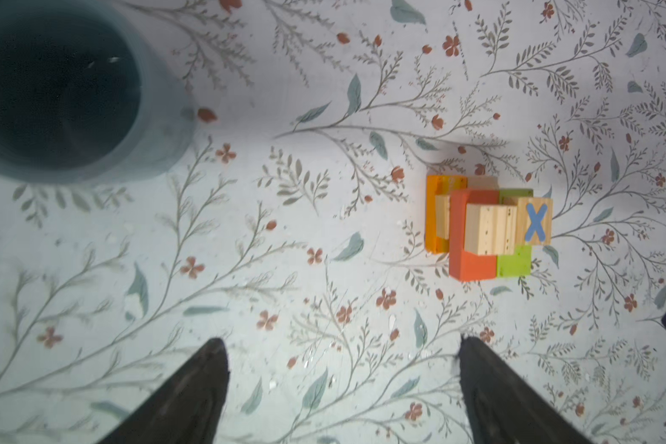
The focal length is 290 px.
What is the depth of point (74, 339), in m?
0.180
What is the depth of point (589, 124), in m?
0.280
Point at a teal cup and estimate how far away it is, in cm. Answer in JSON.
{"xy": [79, 111], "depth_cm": 16.9}
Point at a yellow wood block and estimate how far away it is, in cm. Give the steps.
Position in the image: (533, 221)
Opposite edges: (533, 244), (534, 197)
Size in the image = √((534 - 533)² + (244 - 197)²) = 47 px
Actual size ≈ 3.0 cm
Distance = focal length · actual size / size in the image = 290 · 3.0 / 47 = 18.5 cm
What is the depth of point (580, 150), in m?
0.279
